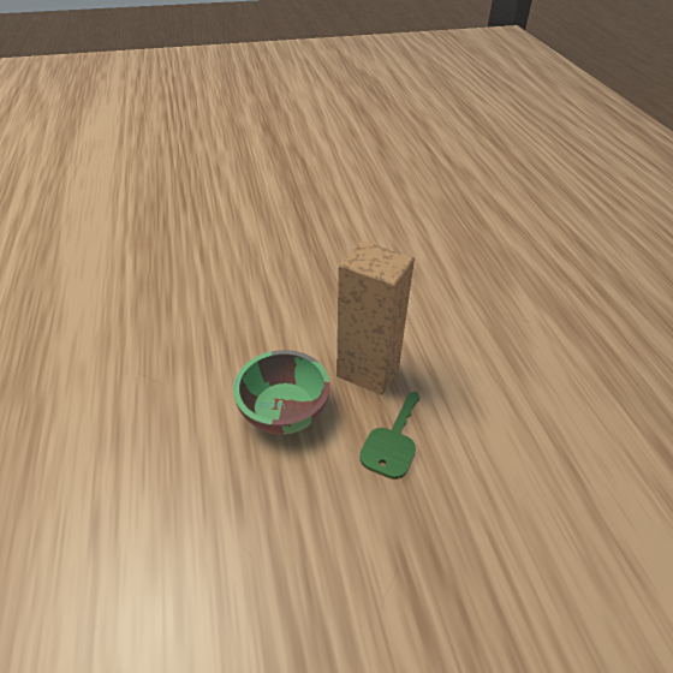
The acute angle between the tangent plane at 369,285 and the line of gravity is 0 deg.
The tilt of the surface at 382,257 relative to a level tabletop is 0 deg.
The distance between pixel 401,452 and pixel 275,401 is 7.5cm.
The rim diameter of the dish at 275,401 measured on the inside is 4.5cm.
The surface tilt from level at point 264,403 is 0 deg.
